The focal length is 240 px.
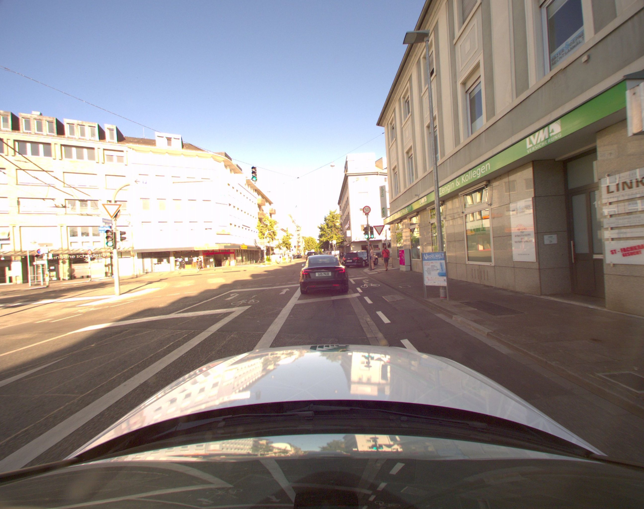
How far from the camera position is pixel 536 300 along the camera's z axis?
551 cm

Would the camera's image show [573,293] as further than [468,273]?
No

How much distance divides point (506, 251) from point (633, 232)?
2.83 m

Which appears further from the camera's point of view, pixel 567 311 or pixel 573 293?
pixel 573 293

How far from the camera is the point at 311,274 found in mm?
8254

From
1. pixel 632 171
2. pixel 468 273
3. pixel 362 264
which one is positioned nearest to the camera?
pixel 632 171

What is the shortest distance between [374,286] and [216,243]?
100 feet

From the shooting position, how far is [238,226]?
41285 millimetres

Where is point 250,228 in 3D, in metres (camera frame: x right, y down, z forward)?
(-15.02, -4.92, 47.87)

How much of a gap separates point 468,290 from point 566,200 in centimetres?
312

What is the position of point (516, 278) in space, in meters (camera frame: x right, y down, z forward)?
(5.15, 0.69, 6.55)

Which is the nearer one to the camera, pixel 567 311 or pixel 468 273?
pixel 567 311

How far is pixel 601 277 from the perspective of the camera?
14.8ft

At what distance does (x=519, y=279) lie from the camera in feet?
21.1

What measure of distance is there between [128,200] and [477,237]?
125 feet

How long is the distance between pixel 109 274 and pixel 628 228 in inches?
1612

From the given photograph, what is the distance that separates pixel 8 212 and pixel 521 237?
44.7 meters

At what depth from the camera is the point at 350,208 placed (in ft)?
154

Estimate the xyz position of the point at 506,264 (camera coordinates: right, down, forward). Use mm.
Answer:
(5124, 318, 6857)

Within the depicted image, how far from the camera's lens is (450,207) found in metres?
9.66

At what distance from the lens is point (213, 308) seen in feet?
24.0

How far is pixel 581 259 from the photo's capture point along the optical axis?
18.3 feet

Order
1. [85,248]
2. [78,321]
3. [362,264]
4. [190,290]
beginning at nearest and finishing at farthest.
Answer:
[78,321] < [190,290] < [362,264] < [85,248]
